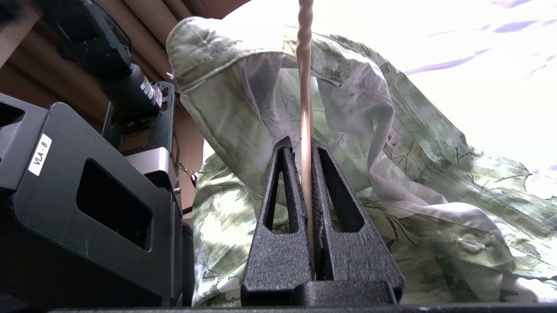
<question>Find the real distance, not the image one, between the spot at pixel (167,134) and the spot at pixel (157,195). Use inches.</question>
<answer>They're about 6.6 inches apart.</answer>
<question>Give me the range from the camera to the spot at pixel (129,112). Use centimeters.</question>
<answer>Roughly 59.0 centimeters.</answer>
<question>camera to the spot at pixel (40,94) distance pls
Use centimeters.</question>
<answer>Somewhere near 117.8 centimeters.</answer>
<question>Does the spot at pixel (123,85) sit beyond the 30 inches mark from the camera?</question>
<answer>no</answer>
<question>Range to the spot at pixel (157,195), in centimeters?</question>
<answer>Roughly 43.9 centimeters.</answer>
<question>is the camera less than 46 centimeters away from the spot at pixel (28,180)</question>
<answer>yes</answer>
